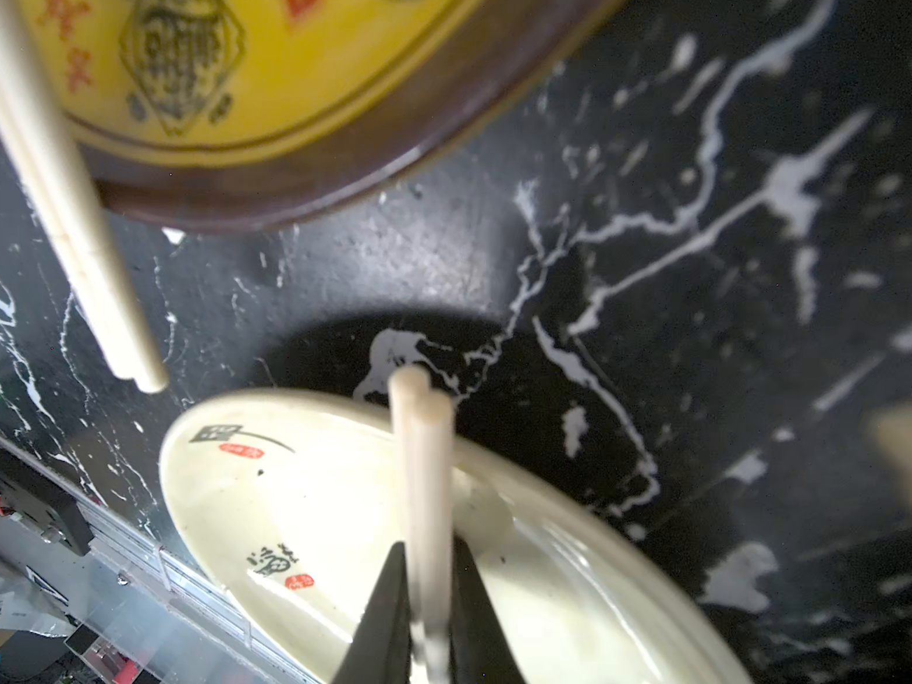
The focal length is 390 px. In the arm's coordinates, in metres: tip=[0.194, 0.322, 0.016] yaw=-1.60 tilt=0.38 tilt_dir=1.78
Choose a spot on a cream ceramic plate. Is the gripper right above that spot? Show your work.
Cream ceramic plate: pixel (275, 461)
Where the gripper would land: (461, 541)
Error right in the image ≈ -0.052 m
Error up in the image ≈ 0.011 m
Image right, in the arm's axes = (cos(yaw), sin(yaw)) = (cos(-1.60), sin(-1.60)) = (-0.029, -1.000)
Image up, in the arm's axes = (-sin(yaw), cos(yaw)) = (1.000, -0.029)
Move = error right × image right + error up × image up = -0.052 × (-0.029, -1.000) + 0.011 × (1.000, -0.029) = (0.013, 0.052) m
Goal = tip + move = (0.194, 0.322) + (0.013, 0.052) = (0.207, 0.374) m
Length of the move = √(0.013² + 0.052²) = 0.054 m
Lined up (within 0.02 m)? 0.054 ≥ 0.02, so no
